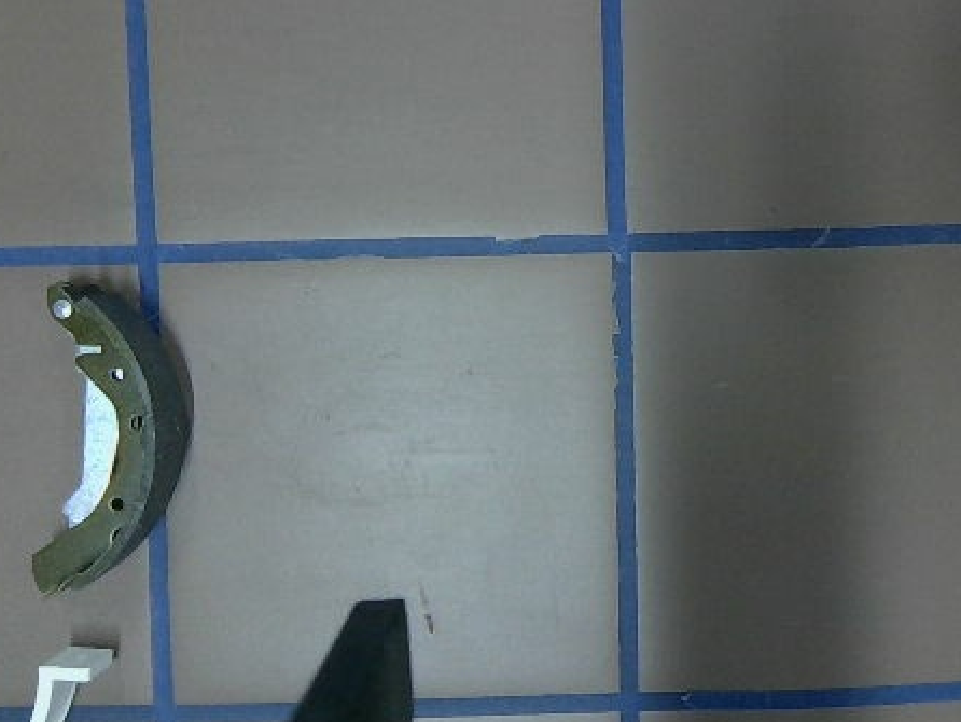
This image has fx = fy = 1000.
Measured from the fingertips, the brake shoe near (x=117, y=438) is 43.3 cm away.
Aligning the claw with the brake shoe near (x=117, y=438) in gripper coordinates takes 27.1 cm left and 7.1 cm down.
